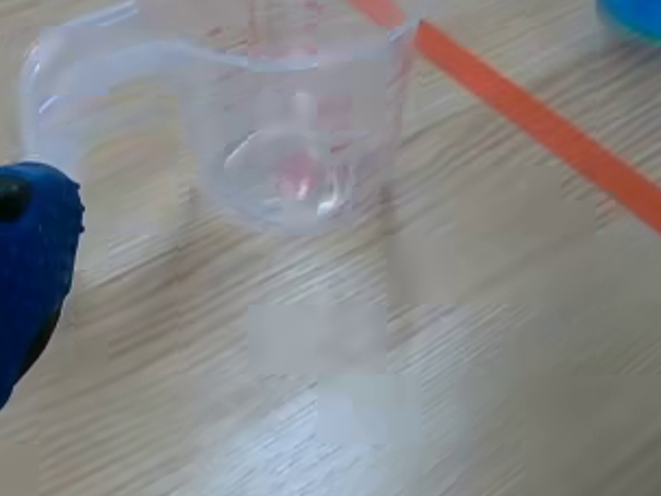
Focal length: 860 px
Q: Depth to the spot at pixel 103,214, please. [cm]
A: 32.0 cm
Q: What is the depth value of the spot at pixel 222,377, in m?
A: 0.273 m
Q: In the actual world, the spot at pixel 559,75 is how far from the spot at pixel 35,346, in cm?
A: 31.8 cm
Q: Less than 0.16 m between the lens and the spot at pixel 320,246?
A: no
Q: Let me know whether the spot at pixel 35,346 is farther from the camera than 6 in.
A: no
